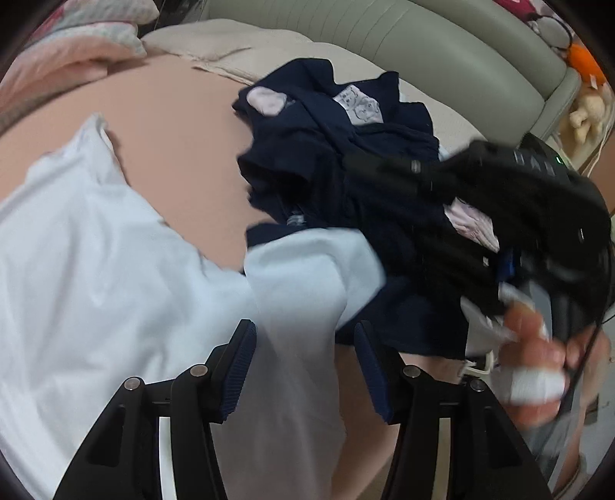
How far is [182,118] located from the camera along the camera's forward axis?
0.802 ft

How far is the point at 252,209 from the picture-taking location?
199 mm

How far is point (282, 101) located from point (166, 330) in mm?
255

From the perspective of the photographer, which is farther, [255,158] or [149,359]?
[255,158]

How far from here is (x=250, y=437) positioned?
100 millimetres

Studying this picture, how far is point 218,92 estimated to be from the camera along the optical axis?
311 mm

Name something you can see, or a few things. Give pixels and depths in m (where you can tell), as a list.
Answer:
- white shirt [115, 269]: 0.122 m
- folded pink quilt [77, 46]
- pink bed sheet [173, 135]: 0.222 m
- grey-green padded headboard [442, 50]

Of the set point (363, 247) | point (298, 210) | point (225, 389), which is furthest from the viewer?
point (298, 210)

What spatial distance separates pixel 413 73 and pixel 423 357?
0.715 metres

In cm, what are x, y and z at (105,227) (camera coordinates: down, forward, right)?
(-2.8, 13.6, -15.6)

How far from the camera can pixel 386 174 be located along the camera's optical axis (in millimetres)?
106

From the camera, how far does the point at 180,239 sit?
0.145 meters

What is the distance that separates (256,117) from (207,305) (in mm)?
220

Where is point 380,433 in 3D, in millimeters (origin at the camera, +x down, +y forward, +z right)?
(121, 131, 54)

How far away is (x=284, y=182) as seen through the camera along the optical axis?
168mm

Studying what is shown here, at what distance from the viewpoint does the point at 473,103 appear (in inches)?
16.06

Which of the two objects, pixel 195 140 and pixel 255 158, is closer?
pixel 255 158

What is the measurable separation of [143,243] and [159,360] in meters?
0.078
